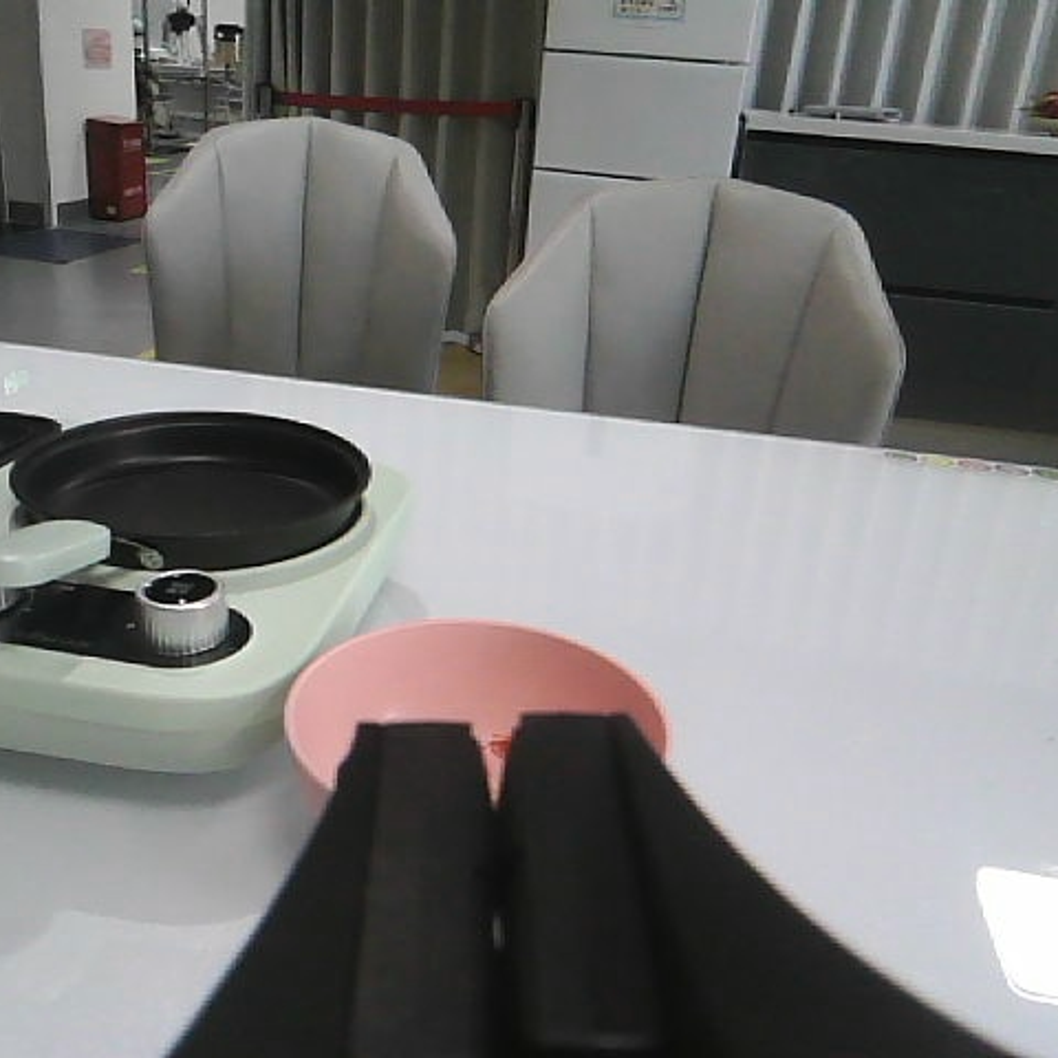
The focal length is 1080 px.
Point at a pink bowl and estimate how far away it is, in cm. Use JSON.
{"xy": [479, 673], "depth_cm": 42.7}
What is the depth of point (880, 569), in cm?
65.2
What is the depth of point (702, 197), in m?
1.323
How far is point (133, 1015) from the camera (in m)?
0.319
